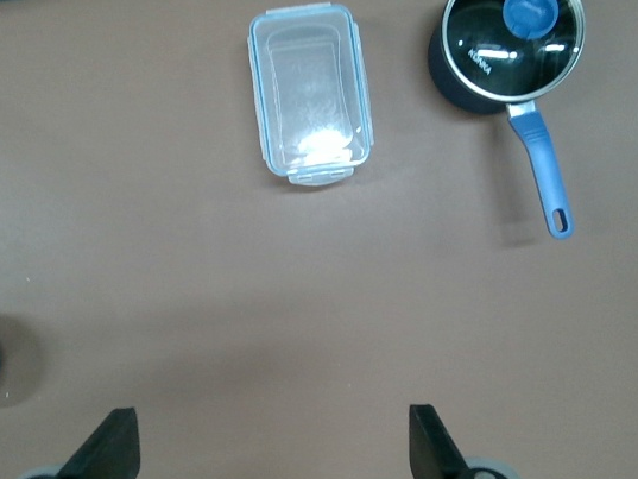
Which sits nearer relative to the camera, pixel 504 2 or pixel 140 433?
pixel 504 2

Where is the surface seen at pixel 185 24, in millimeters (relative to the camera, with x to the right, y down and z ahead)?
(-182, -294, 624)

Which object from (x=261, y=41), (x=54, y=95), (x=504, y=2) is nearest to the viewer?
(x=504, y=2)

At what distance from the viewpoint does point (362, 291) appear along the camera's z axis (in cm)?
64.1

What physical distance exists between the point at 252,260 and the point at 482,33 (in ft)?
1.330

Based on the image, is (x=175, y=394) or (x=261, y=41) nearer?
(x=261, y=41)

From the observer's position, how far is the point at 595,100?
0.636 meters

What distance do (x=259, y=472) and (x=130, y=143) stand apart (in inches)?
19.58

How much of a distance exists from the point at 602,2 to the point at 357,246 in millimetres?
466

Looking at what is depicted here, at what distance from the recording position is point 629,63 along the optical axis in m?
0.635

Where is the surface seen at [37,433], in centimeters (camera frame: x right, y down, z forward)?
(-40.5, 27.9, 63.8)

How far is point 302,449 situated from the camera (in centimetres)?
64.4

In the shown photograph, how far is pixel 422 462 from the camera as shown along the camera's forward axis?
133 mm

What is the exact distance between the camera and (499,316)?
645mm

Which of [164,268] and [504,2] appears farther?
[164,268]

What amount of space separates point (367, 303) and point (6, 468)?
573 millimetres

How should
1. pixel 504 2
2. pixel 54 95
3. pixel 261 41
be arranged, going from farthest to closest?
pixel 54 95, pixel 261 41, pixel 504 2

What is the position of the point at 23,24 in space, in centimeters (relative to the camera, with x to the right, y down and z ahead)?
(-40.8, -29.6, 61.9)

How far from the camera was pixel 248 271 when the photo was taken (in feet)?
2.090

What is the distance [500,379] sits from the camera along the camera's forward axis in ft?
2.124

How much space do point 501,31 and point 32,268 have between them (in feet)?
2.250

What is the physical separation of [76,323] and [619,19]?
2.809 feet

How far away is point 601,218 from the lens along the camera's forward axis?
643 millimetres
